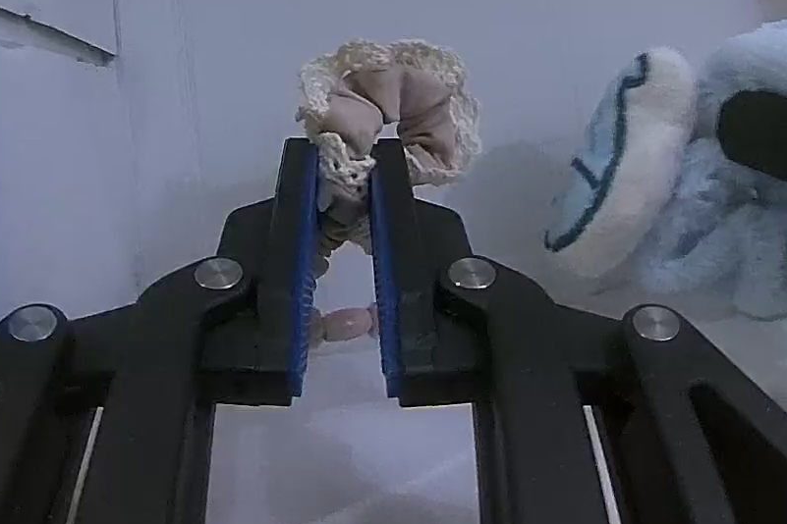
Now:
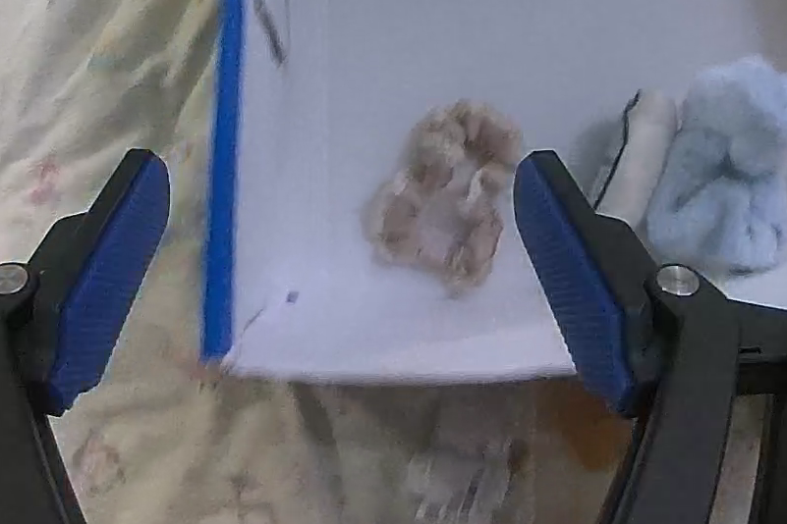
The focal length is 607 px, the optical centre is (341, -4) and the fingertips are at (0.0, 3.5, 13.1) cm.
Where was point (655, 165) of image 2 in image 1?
[663, 191]
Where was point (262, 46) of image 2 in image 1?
[36, 50]
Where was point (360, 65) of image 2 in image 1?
[222, 47]
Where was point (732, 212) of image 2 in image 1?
[750, 252]
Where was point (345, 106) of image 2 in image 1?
[207, 109]
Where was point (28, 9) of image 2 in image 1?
out of view
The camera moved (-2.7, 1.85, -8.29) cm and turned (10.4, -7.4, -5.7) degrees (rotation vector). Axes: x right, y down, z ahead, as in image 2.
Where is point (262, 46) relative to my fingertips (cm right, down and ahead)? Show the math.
Same point in image 1: (36, 50)
Lens distortion: too large to triangulate
Depth by eye ≈ 20.6 cm
Right of the camera = (x - centre x) · depth / focal length = (262 - 341) · 20.6 / 607 = -2.7 cm
Down from the camera = (y - centre y) · depth / focal length = (46 - (-4)) · 20.6 / 607 = 1.7 cm
Offset = (right, down, depth) - fingertips = (-2.7, 1.7, 20.6) - (0.0, 3.5, 13.1) = (-2.7, -1.8, 7.5) cm
Would the fingertips close on that exact spot? no
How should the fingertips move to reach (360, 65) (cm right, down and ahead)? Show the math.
Same point in image 1: (222, 47)
Lens distortion: small
Without the rotation = (222, 47) rotated by (-10.4, 7.4, 5.7) degrees = (289, 150)
Parallax in y = 150 - 65 = 85 px
Pixels from centre = 150 - (-4) = 154 px
Depth = (focal length · move down - pixels from centre · move ahead) / parallax = (607 · 1.85 - 154 · (-8.29)) / 85 = (1122.95 - (-1276.66)) / 85 = 2399.61 / 85 = 28.2 cm
Right of the camera = (x - centre x) · depth / focal length = (360 - 341) · 28.2 / 607 = 0.9 cm
Down from the camera = (y - centre y) · depth / focal length = (65 - (-4)) · 28.2 / 607 = 3.2 cm
Offset = (right, down, depth) - fingertips = (0.9, 3.2, 28.2) - (0.0, 3.5, 13.1) = (0.9, -0.3, 15.1) cm
Would the fingertips close on that exact spot? no
